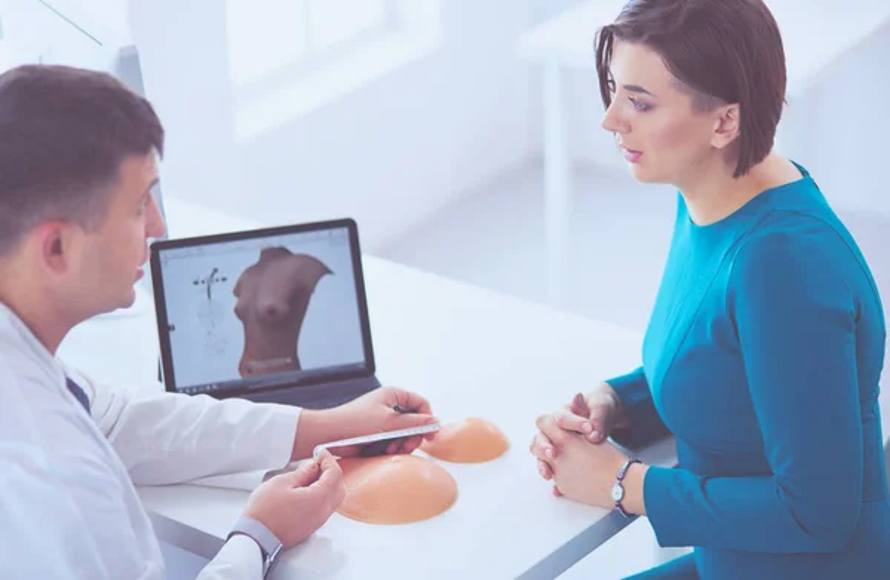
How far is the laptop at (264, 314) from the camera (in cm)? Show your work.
Edges: (155, 312), (368, 312)
True size ≈ 28.9 cm
Size in pixels = 368 − 155 = 213 px
Focal length ≈ 1950 px
Depth = focal length × true size / size in pixels = 1950 × 28.9 / 213 = 264.6 cm
